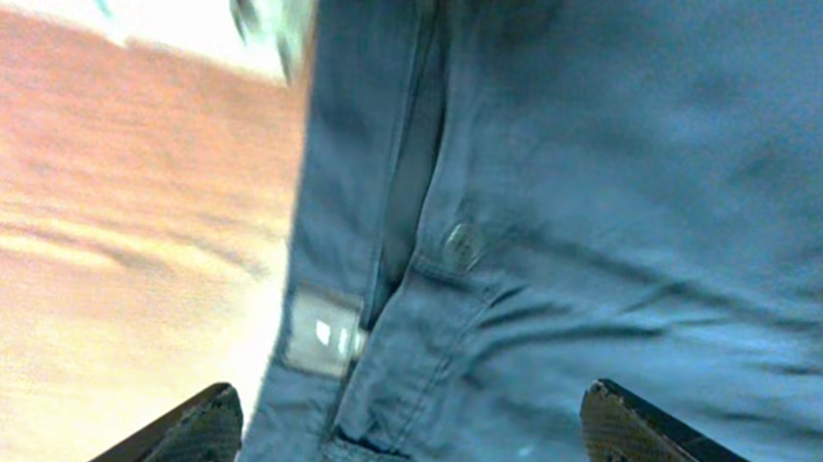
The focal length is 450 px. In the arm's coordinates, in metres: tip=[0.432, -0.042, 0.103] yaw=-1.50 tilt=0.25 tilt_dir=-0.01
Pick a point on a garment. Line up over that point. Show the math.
Garment: pixel (571, 225)
Where the gripper would land: (405, 270)
Offset right in the picture ≈ 0.076 m
Offset up in the picture ≈ 0.022 m
Picture right, in the arm's axes = (cos(yaw), sin(yaw)) = (cos(-1.50), sin(-1.50)) = (0.071, -0.997)
Picture up, in the arm's axes = (-sin(yaw), cos(yaw)) = (0.997, 0.071)
Move = offset right × picture right + offset up × picture up = 0.076 × (0.071, -0.997) + 0.022 × (0.997, 0.071) = (0.027, -0.074) m
Goal = tip + move = (0.432, -0.042) + (0.027, -0.074) = (0.459, -0.116) m
Length of the move = √(0.027² + (-0.074)²) = 0.079 m
Lined up to begin with (within 0.02 m)? 0.079 ≥ 0.02, so no
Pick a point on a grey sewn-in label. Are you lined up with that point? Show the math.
Grey sewn-in label: pixel (328, 337)
Where the gripper would land: (405, 270)
Offset right in the picture ≈ -0.037 m
Offset up in the picture ≈ -0.035 m
Picture right, in the arm's axes = (cos(yaw), sin(yaw)) = (cos(-1.50), sin(-1.50)) = (0.071, -0.997)
Picture up, in the arm's axes = (-sin(yaw), cos(yaw)) = (0.997, 0.071)
Move = offset right × picture right + offset up × picture up = -0.037 × (0.071, -0.997) + (-0.035) × (0.997, 0.071) = (-0.038, 0.034) m
Goal = tip + move = (0.432, -0.042) + (-0.038, 0.034) = (0.394, -0.008) m
Length of the move = √((-0.038)² + 0.034²) = 0.051 m
Lined up (within 0.02 m)? 0.051 ≥ 0.02, so no
